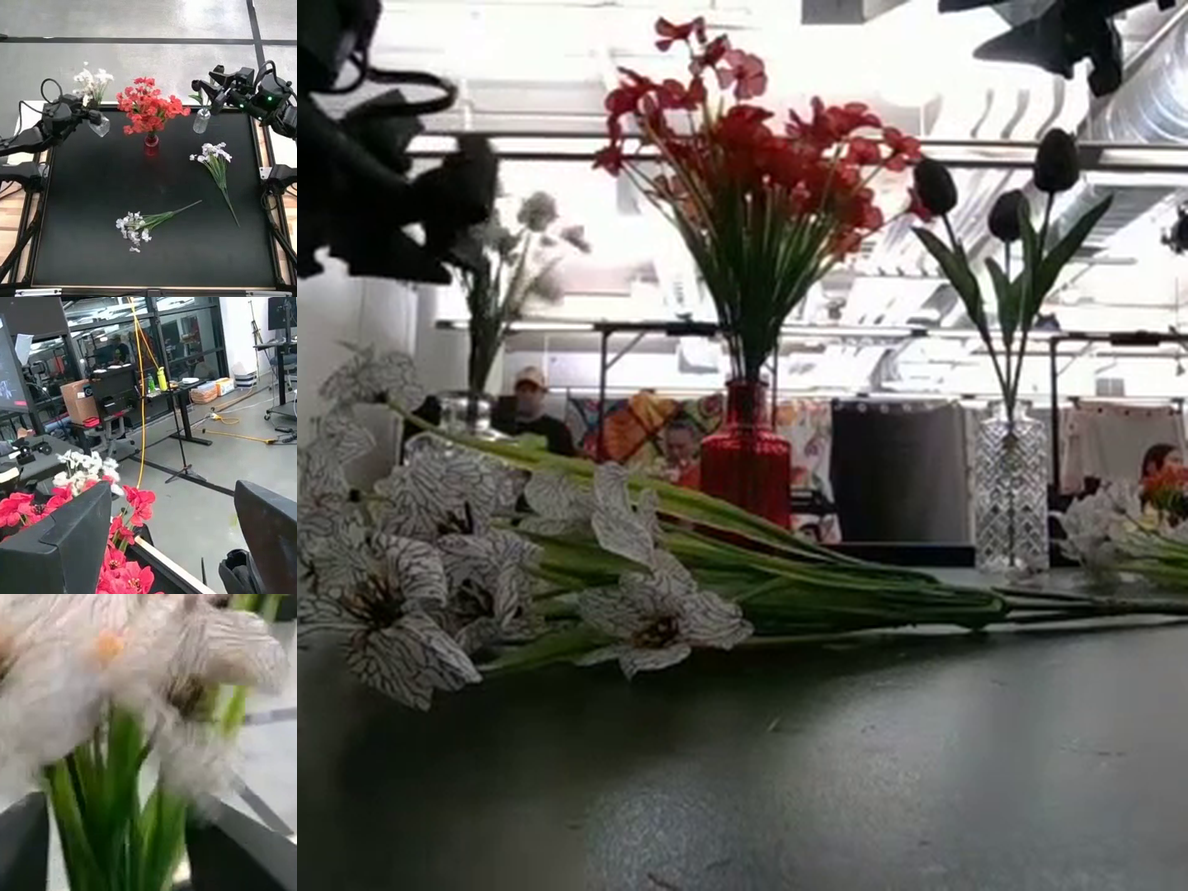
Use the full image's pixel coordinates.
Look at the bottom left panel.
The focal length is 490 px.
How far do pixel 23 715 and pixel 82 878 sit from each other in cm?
4.2

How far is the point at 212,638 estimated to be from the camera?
0.323ft

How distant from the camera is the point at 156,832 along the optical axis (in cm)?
10.9

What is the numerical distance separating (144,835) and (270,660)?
1.77 inches

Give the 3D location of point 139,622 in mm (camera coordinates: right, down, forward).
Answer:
(-2, -24, 97)

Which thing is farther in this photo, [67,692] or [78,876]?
[78,876]

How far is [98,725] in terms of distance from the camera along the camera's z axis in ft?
0.323

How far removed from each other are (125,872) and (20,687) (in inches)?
1.89

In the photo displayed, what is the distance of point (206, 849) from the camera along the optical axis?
93 mm

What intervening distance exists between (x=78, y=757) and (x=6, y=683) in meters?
0.023

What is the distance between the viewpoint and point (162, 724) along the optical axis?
9.7cm

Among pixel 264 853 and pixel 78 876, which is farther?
pixel 78 876

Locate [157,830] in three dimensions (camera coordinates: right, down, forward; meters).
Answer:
(0.002, 0.019, 0.109)

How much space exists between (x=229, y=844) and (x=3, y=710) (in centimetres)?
4.7

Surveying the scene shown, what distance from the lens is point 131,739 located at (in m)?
0.101

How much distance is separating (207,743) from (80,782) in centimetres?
2.8

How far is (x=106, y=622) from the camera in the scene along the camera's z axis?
0.313ft

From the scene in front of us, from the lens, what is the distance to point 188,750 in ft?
0.318

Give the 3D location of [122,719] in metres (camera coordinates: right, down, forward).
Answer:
(-0.005, -0.005, 0.098)

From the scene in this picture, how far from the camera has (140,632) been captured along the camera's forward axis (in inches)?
3.80
